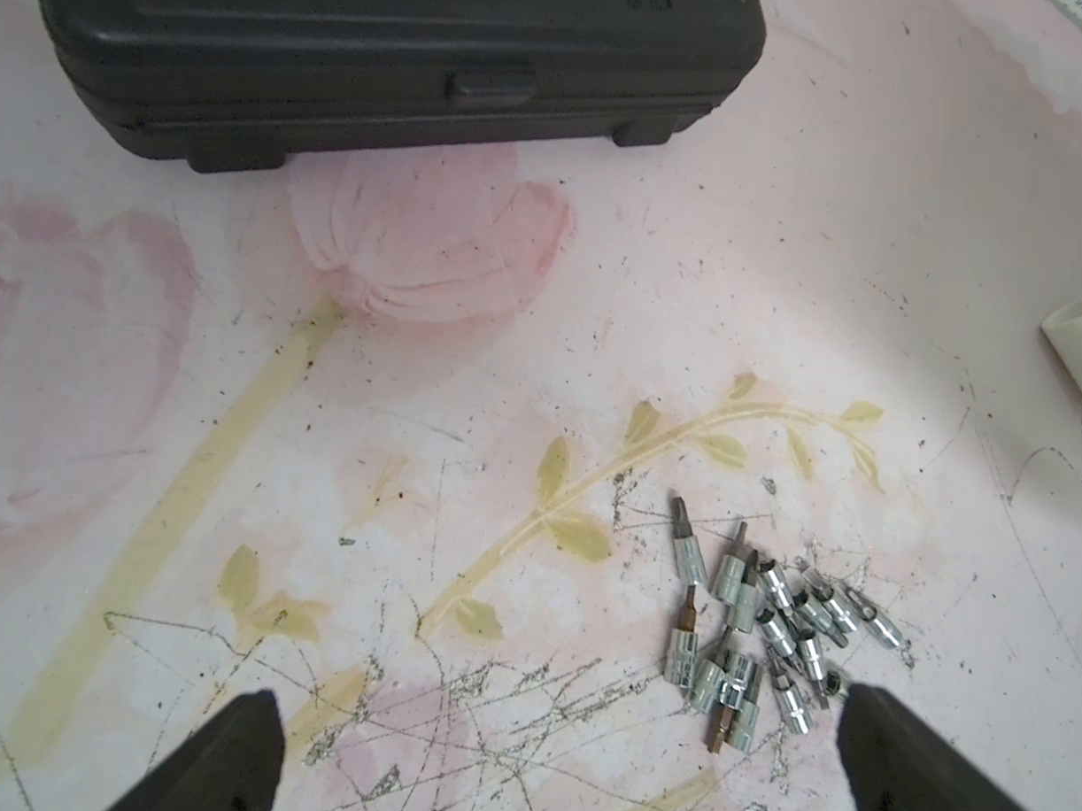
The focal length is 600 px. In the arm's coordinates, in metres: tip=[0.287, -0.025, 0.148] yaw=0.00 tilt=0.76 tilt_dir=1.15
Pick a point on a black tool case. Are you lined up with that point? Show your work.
Black tool case: pixel (279, 12)
Going straight down, the gripper lands at: (429, 617)
Gap right in the picture ≈ -0.058 m
Gap up in the picture ≈ 0.155 m
Picture right, in the arm's axes = (cos(yaw), sin(yaw)) = (cos(0.00), sin(0.00)) = (1.000, 0.000)
Picture up, in the arm's axes = (-sin(yaw), cos(yaw)) = (0.000, 1.000)
Move = gap right · picture right + gap up · picture up = -0.058 · (1.000, 0.000) + 0.155 · (0.000, 1.000) = (-0.058, 0.155) m
Target = tip + move = (0.287, -0.025) + (-0.058, 0.155) = (0.229, 0.130) m
Distance to move = √((-0.058)² + 0.155²) = 0.165 m
Lined up (within 0.02 m)? 0.165 ≥ 0.02, so no
